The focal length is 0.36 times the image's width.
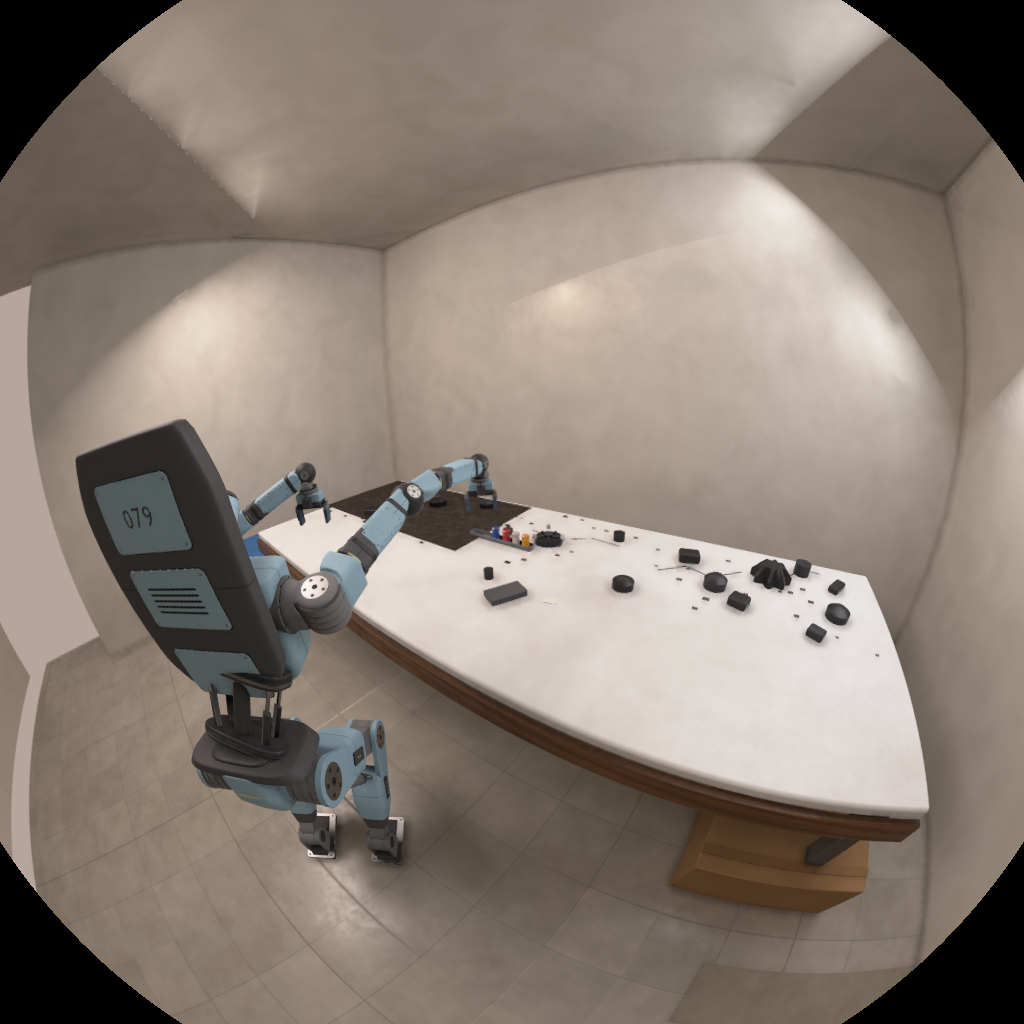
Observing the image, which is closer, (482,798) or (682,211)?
(482,798)

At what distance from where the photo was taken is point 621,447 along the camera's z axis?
2.479 m

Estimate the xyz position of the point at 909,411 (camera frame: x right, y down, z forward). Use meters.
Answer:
(2.374, -0.600, 1.196)

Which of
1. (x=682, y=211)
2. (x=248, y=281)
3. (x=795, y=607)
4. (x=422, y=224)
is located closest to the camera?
(x=795, y=607)

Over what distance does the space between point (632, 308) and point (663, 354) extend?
377mm

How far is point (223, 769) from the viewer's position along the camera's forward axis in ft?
1.685

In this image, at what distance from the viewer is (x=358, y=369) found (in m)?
3.362

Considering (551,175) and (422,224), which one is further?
(422,224)

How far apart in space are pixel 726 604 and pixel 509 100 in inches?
104.87

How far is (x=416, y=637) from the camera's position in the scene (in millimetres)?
1231

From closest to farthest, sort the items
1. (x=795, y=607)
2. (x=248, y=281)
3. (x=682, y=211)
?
(x=795, y=607) → (x=682, y=211) → (x=248, y=281)

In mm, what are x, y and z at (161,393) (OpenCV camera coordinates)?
(-2735, -925, 1823)

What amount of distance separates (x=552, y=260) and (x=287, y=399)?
2.550 meters

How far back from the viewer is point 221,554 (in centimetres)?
49.5

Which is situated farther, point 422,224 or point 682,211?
point 422,224

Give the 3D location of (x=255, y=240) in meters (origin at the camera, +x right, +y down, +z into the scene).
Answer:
(-2.268, -2.401, 2.041)

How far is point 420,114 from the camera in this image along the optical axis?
1.078 meters

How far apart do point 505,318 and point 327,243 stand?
6.850 feet

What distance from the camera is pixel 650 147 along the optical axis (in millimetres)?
1361

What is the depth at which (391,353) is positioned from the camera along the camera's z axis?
11.615ft

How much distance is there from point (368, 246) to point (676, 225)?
3013mm

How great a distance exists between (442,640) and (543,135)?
8.998 ft

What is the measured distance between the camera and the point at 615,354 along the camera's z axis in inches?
89.60
